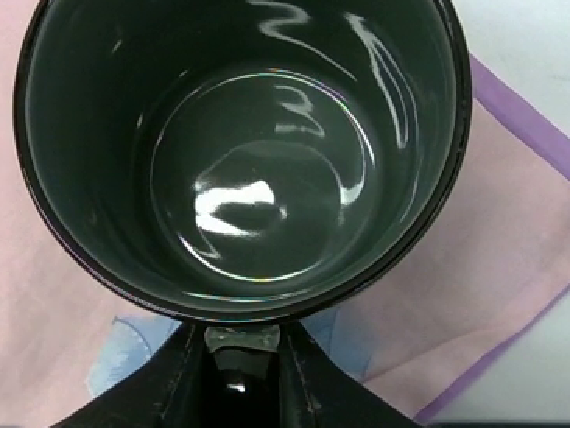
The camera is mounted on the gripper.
Compare point (427, 352) with point (306, 212): which one is closer to the camera? Answer in JSON.
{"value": "point (306, 212)"}
What depth does the camera see point (556, 176) at? Use millimeters. Answer in JSON.
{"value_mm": 196}
From the camera's point of view, is point (119, 422) or point (105, 298) farther away? Answer in JSON.
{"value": "point (105, 298)"}
How far away does point (472, 358) sit from the point where this was shot? Use millimeters. Answer in JSON.
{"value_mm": 189}
